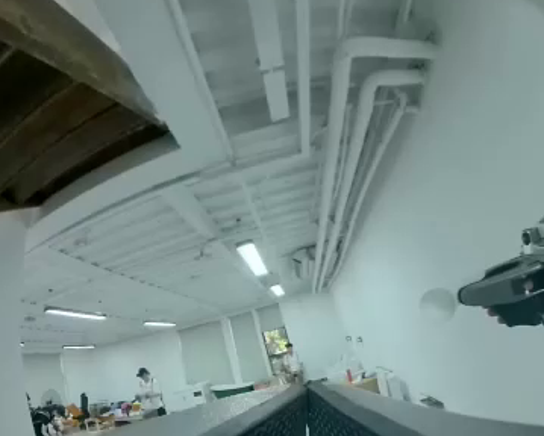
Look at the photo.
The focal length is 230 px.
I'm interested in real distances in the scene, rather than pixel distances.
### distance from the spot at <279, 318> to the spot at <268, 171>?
4.09 m

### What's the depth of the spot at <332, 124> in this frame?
1.25 m

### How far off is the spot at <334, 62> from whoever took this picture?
0.97 m

